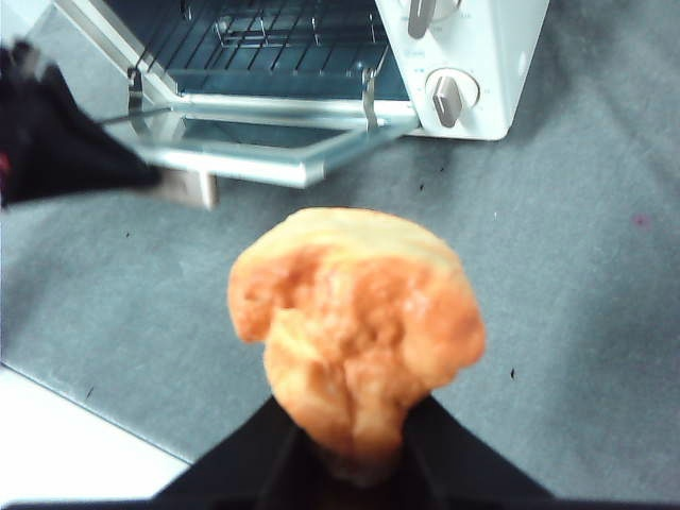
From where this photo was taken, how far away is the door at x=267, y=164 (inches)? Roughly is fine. 11 inches.
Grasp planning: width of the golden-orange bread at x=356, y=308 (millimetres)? 43 millimetres.
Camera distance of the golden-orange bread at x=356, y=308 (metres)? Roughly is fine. 0.08 metres.
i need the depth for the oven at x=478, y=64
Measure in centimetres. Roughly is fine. 30 centimetres.
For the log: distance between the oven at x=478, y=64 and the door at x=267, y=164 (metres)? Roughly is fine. 0.14 metres.
